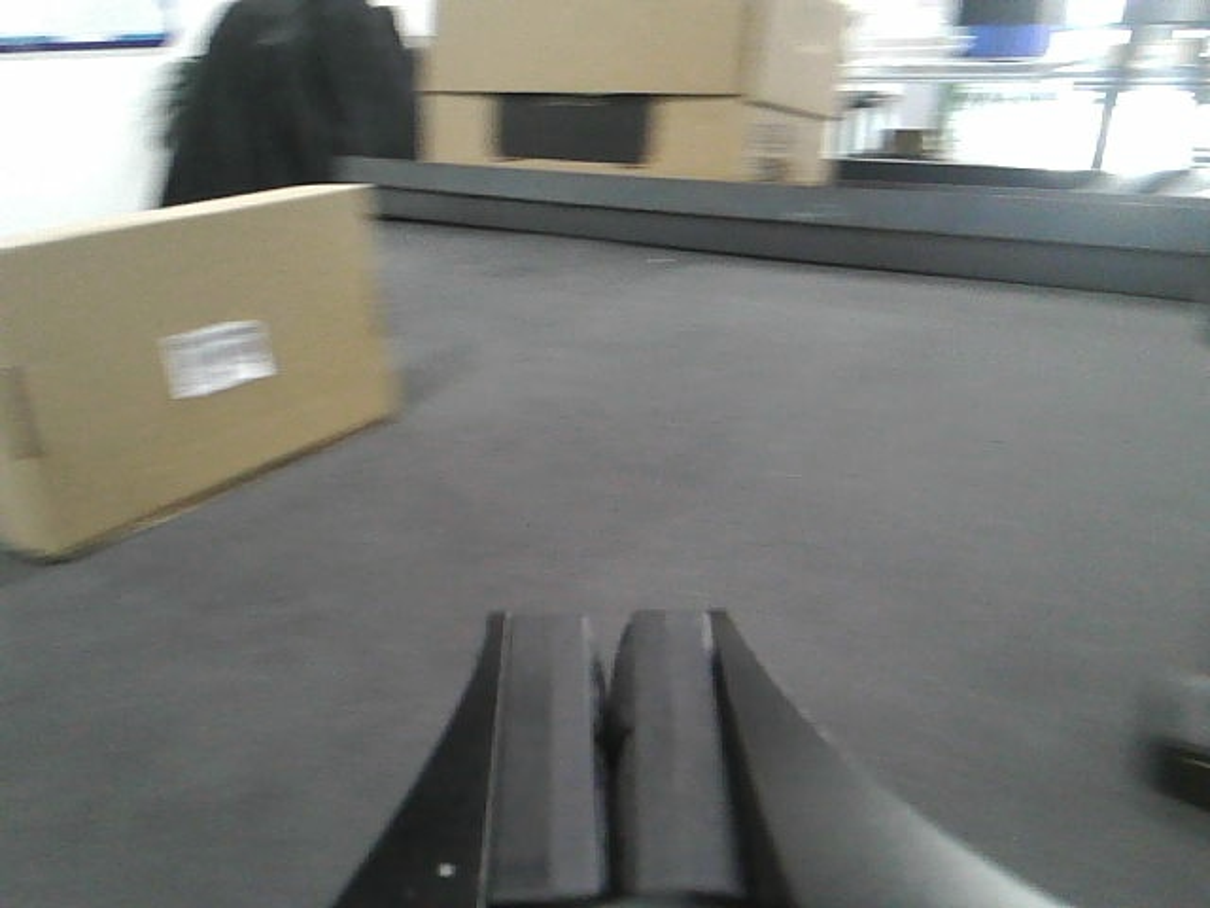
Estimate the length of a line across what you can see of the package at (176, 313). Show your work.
Real size ≈ 15.2 cm
Edges: (159, 210), (206, 494)
Size in pixels = √((206 − 159)² + (494 − 210)²) = 288 px
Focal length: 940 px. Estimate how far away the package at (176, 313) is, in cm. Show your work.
Depth = focal length × real size / size in pixels = 940 × 15.2 / 288 = 49.6 cm
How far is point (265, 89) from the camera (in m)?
1.652
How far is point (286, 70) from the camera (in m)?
1.648
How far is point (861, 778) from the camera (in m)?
0.085
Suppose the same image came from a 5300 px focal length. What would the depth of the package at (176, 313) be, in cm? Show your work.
Depth = focal length × real size / size in pixels = 5300 × 15.2 / 288 = 279.7 cm
